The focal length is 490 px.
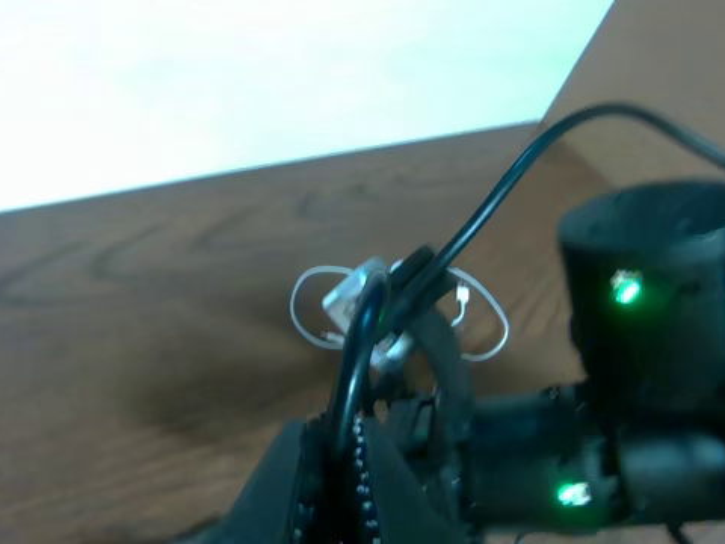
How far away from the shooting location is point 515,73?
788 mm

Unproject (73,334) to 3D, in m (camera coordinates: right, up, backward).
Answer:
(-0.259, -0.056, -0.423)

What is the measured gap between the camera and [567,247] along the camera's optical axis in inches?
6.25

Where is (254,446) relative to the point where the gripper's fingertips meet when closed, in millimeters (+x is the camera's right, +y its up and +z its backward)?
(-85, -114, -314)

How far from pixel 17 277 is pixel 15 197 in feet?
0.305

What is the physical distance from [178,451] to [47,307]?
0.185 meters

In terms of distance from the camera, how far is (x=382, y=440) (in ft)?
0.271

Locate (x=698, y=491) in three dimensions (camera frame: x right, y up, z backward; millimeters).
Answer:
(112, -73, -168)

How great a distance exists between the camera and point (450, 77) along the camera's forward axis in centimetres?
71.0

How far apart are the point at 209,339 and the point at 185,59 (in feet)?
0.897

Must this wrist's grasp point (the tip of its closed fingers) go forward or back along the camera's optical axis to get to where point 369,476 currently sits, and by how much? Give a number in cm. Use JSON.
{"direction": "back", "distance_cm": 2.3}

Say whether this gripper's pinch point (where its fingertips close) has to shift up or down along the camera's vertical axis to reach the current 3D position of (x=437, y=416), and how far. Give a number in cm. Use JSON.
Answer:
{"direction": "down", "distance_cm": 2.4}

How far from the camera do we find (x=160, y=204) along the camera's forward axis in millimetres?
549

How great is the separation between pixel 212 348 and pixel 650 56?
2.435ft

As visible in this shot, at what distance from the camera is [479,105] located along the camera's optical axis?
31.37 inches

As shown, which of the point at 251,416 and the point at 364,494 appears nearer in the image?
the point at 364,494

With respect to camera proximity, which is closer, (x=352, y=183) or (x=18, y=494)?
(x=18, y=494)

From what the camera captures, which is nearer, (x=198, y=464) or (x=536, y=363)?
(x=198, y=464)

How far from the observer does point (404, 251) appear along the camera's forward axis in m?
0.615

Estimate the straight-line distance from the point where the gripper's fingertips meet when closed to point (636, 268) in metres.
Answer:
0.102

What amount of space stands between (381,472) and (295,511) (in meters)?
0.014

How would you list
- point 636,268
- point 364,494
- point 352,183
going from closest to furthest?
point 364,494 → point 636,268 → point 352,183

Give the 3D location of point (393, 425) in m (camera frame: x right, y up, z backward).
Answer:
(0.012, -0.063, -0.204)

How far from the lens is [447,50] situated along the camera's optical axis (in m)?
0.664

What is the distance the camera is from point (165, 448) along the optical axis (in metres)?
0.387

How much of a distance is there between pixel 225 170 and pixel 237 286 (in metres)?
0.178

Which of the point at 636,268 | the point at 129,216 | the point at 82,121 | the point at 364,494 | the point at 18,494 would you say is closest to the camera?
the point at 364,494
